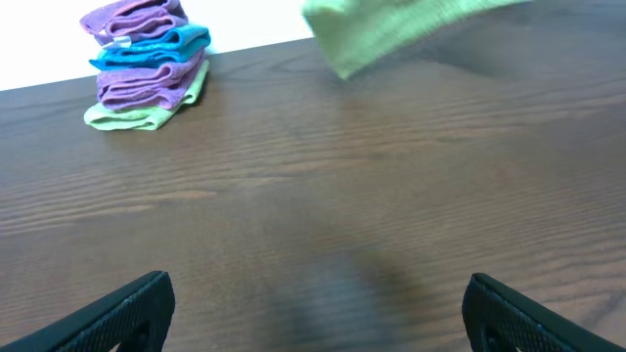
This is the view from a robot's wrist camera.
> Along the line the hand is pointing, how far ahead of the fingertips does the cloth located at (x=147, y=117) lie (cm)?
About 33.0 centimeters
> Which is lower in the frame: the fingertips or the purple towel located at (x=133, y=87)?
The fingertips
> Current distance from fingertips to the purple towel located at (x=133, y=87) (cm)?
About 40.8 centimeters
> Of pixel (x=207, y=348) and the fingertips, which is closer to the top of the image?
The fingertips
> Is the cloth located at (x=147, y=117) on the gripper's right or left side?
Left
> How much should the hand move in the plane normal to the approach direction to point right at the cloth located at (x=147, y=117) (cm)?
21.8 centimeters to the left, 3.9 centimeters down
